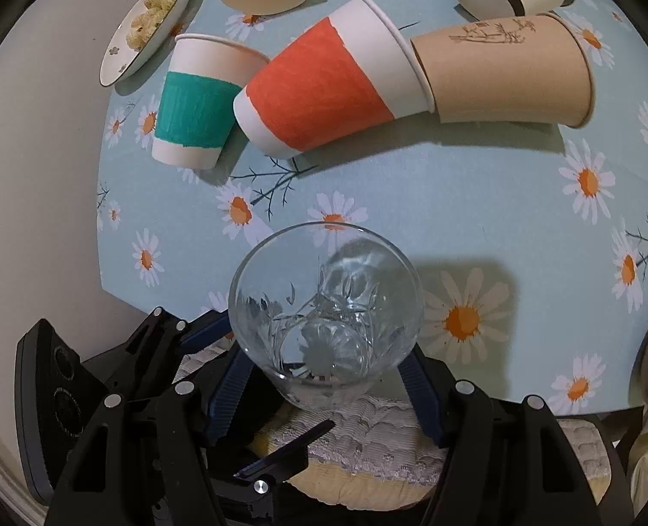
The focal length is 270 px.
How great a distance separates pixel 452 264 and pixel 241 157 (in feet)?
0.549

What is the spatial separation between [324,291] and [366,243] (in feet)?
0.095

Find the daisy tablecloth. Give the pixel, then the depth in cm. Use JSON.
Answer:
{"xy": [455, 191], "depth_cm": 13.9}

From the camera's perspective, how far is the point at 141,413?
6.1cm

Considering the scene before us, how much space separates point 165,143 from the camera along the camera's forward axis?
0.141m

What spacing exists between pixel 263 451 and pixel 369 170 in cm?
43.1

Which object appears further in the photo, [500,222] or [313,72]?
[500,222]

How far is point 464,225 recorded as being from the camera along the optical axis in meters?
0.140

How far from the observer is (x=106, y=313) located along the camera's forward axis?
521mm

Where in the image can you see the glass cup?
(326, 312)

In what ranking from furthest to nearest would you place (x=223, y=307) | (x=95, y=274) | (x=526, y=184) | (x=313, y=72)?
(x=95, y=274) > (x=223, y=307) > (x=526, y=184) > (x=313, y=72)

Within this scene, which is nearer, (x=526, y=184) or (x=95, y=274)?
(x=526, y=184)

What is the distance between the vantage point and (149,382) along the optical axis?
0.403 ft

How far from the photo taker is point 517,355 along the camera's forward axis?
5.38 inches

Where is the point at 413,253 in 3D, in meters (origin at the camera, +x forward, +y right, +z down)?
(0.154, 0.054, -0.006)

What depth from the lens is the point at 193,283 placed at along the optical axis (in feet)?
0.739

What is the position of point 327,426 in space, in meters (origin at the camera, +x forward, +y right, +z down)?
(0.115, 0.002, 0.083)

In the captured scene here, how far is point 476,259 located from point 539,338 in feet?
0.252

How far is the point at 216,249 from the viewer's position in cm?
20.7
